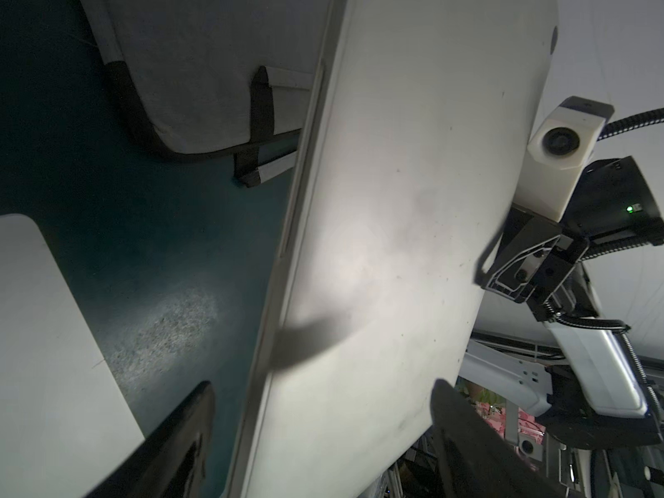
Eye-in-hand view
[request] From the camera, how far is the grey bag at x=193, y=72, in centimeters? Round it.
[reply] 24 cm.
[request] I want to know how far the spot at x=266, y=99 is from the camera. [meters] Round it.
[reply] 0.32 m.
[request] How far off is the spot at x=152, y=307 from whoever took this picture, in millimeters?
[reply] 244 mm.
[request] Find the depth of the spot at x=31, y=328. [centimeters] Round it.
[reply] 18 cm.
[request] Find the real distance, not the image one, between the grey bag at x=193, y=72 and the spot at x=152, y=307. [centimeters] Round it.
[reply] 20 cm.
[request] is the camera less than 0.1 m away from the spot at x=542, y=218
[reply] No.
